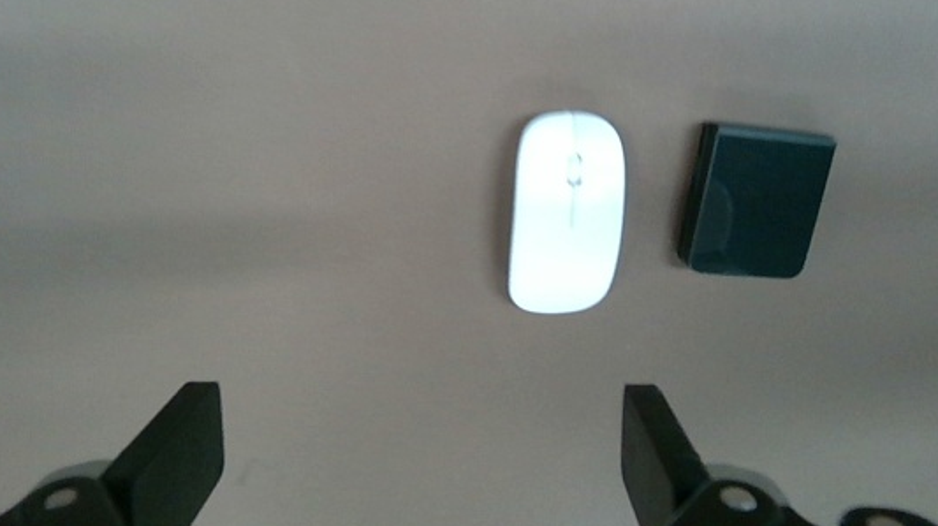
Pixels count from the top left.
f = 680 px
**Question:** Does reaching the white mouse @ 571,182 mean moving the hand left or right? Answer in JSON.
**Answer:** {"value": "right"}

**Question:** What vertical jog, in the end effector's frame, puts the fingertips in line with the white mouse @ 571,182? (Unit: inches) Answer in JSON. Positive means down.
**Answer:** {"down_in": -1.5}

